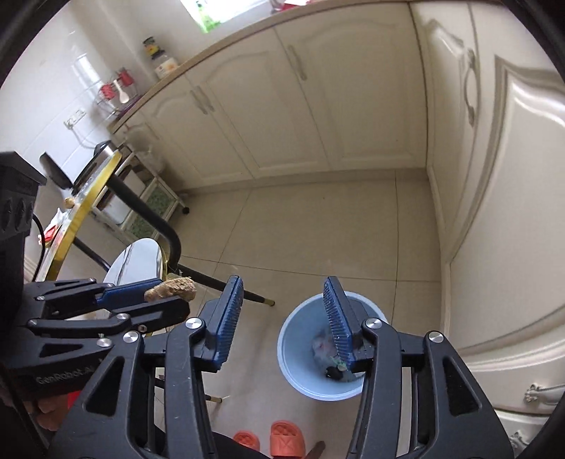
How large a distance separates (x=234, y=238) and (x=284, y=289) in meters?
0.405

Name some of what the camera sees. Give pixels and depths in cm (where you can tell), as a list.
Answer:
- cabinets (282,105): 74.9 cm
- glossy cabinet door (522,117)
- window (208,11)

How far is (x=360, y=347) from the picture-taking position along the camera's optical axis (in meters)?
0.062

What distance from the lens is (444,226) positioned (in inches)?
20.98

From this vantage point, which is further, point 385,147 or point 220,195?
point 220,195

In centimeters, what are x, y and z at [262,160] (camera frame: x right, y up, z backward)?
(-8.4, 32.7, -103.5)

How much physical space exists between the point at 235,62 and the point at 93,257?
91.9 cm

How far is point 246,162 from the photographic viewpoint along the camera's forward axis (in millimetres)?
1069

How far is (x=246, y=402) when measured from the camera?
23.15 inches

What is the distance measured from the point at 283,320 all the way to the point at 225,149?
0.839 metres

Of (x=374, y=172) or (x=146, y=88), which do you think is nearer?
(x=374, y=172)

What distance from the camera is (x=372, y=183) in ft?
3.070

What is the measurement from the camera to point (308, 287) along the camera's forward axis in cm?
78.0

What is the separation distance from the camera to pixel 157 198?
119.8cm

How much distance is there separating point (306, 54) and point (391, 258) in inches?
30.26

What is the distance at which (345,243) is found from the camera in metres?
0.824

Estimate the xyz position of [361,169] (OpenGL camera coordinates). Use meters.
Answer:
(0.362, 0.260, -0.902)
